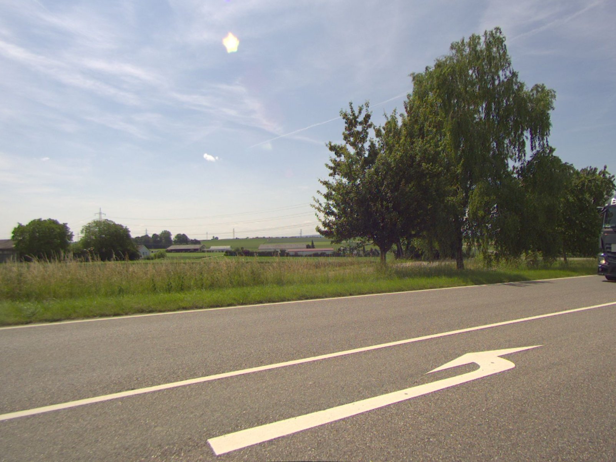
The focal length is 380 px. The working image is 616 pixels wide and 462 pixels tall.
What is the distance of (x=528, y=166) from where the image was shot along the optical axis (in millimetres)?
22839

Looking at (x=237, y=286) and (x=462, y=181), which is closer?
(x=237, y=286)

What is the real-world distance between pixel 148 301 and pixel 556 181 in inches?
905

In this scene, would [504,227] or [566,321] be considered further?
[504,227]

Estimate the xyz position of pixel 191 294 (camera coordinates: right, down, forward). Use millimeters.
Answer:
(-2611, 1376, 8544)

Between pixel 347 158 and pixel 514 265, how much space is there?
9863 mm

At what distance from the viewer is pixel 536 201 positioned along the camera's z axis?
21.3 metres

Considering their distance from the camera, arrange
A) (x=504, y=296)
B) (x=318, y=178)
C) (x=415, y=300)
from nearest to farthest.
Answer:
1. (x=415, y=300)
2. (x=504, y=296)
3. (x=318, y=178)

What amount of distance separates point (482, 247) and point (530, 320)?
15297mm

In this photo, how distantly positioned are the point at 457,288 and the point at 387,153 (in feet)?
25.2

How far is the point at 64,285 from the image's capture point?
874 centimetres

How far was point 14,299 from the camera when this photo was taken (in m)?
7.91

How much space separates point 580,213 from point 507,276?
17366 millimetres

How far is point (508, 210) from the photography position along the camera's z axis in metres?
22.4

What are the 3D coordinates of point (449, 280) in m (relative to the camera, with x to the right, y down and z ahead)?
(4.76, 1.61, 12.66)

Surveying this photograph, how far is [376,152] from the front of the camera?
53.4ft

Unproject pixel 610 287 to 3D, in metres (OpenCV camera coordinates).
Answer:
(9.36, 1.68, 11.66)

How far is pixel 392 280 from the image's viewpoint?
1161cm

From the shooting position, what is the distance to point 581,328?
6.26 m

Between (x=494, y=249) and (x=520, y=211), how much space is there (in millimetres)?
3255

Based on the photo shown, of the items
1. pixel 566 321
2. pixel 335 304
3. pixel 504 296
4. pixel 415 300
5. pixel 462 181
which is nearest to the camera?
pixel 566 321

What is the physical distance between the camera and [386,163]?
1627 centimetres
